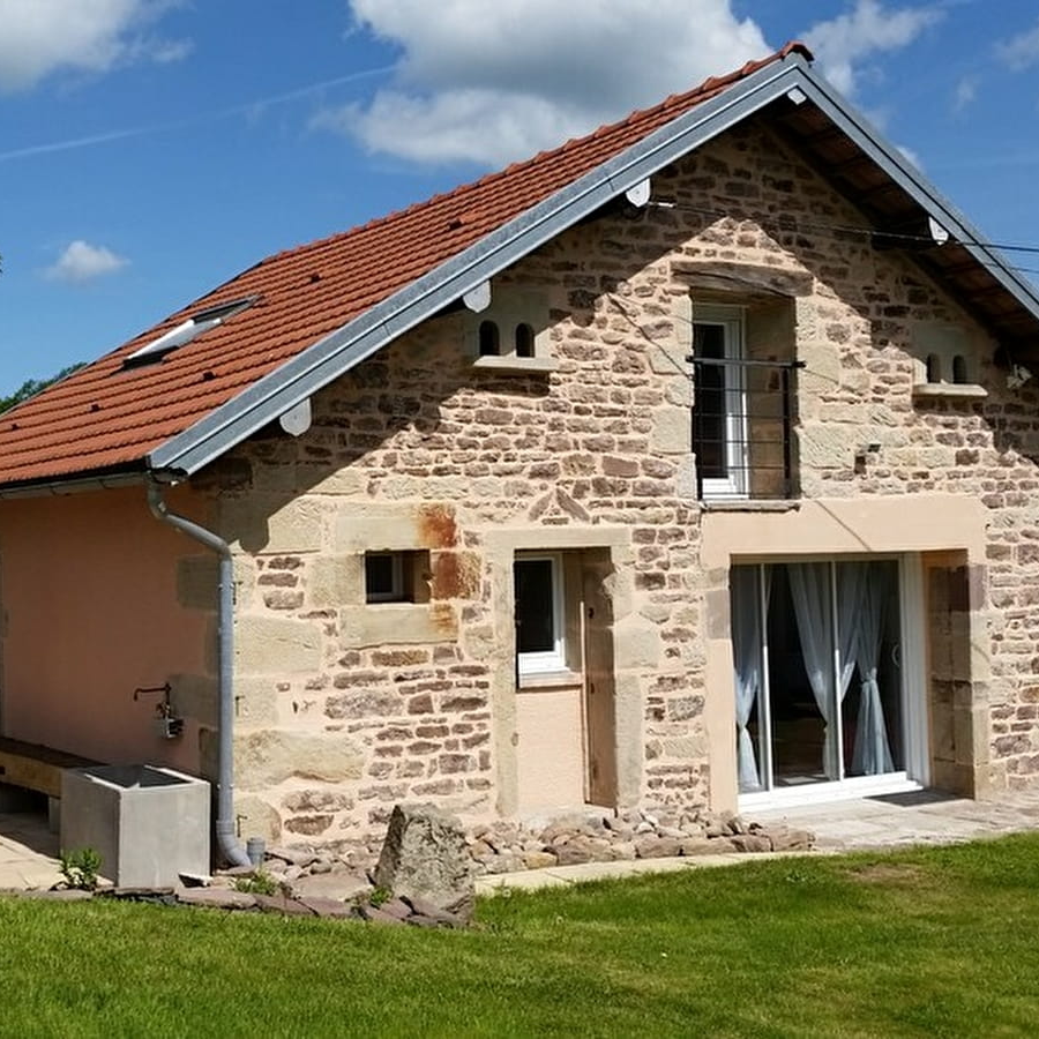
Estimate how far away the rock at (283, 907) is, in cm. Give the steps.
Edge pixels: (254, 901), (311, 910)
Physical span ≈ 29.3 cm
Span in the image = √((311 - 254)² + (910 - 901)²) = 58 px
Focal length ≈ 1420 px
Depth = focal length · physical span / span in the image = 1420 · 29.3 / 58 = 717.3 cm
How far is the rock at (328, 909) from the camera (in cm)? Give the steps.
Edge pixels: (298, 903), (349, 906)
Physical span ≈ 26.1 cm
Span in the image = √((349 - 298)² + (906 - 903)²) = 51 px
Depth = focal length · physical span / span in the image = 1420 · 26.1 / 51 = 726.7 cm
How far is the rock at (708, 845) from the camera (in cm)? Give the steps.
Edge pixels: (680, 848), (736, 845)
Physical span ≈ 37.0 cm
Span in the image = √((736 - 680)² + (848 - 845)²) = 56 px
Depth = focal length · physical span / span in the image = 1420 · 37.0 / 56 = 938.2 cm
